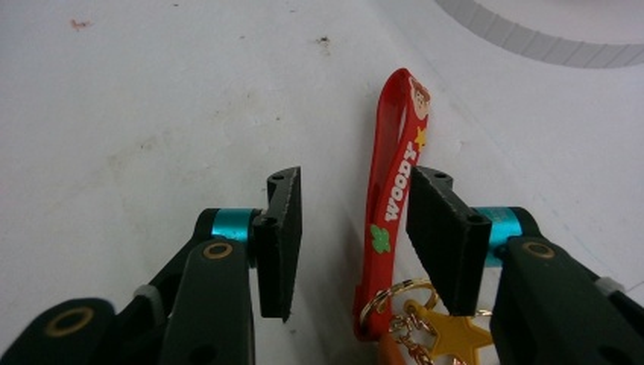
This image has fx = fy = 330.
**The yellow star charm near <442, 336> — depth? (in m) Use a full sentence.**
The estimated depth of the yellow star charm near <442, 336> from the camera is 0.113 meters.

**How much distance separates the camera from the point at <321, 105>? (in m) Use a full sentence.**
The point at <321, 105> is at a depth of 0.157 meters.

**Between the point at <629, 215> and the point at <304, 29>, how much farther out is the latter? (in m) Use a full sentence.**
In this image, the point at <304, 29> is behind the point at <629, 215> by roughly 0.041 meters.

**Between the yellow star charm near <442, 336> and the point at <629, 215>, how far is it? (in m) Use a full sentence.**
From the point at <629, 215> to the yellow star charm near <442, 336> it is 0.096 meters.

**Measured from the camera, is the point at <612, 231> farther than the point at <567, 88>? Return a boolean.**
False

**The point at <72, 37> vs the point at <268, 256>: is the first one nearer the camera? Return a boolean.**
False

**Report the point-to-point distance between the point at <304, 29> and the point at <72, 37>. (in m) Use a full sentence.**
The distance from the point at <304, 29> to the point at <72, 37> is 0.127 meters.

